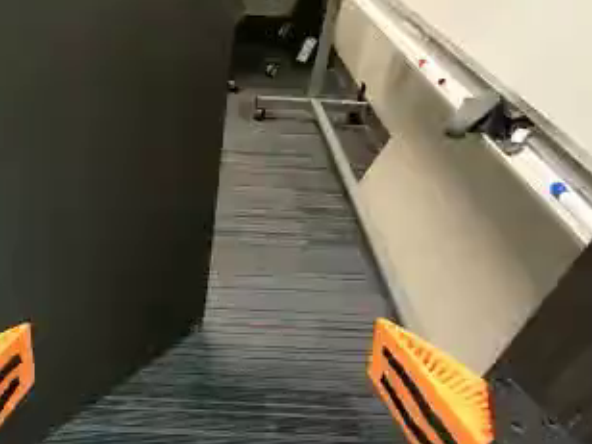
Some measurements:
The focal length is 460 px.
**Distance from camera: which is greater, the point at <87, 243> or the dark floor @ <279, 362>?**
the dark floor @ <279, 362>

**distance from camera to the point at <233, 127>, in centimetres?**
220.1 cm

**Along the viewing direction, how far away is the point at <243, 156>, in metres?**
2.010 m

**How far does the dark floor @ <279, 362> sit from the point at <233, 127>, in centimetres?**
129.7 cm

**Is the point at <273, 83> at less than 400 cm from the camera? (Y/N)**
Y

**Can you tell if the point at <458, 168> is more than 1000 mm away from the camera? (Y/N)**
Y

